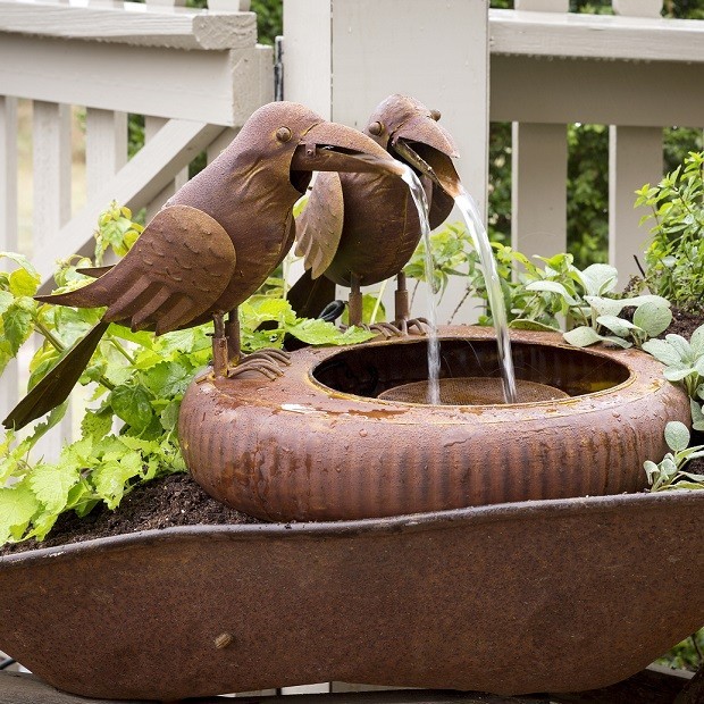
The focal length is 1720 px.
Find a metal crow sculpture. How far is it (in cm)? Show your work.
Location: (375, 214)
Edge pixels: (309, 316), (434, 111)
Apparent size = √((434 - 309)² + (316 - 111)²) = 240 px
Real size ≈ 21.0 cm
Distance from the camera = focal length × real size / apparent size = 1720 × 21.0 / 240 = 150.5 cm
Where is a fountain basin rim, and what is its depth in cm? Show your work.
Location: (478, 336)
Edge pixels: (308, 370), (648, 357)
Apparent size = √((648 - 308)² + (370 - 357)²) = 340 px
Real size ≈ 30.8 cm
Distance from the camera = focal length × real size / apparent size = 1720 × 30.8 / 340 = 155.8 cm
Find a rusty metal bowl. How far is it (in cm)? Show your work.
Location: (425, 443)
Edge pixels: (183, 446), (687, 412)
Apparent size = √((687 - 183)² + (446 - 412)²) = 505 px
Real size ≈ 39.0 cm
Distance from the camera = focal length × real size / apparent size = 1720 × 39.0 / 505 = 132.8 cm
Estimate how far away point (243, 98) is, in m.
1.90
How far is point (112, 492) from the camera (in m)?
1.45
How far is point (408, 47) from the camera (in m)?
1.84
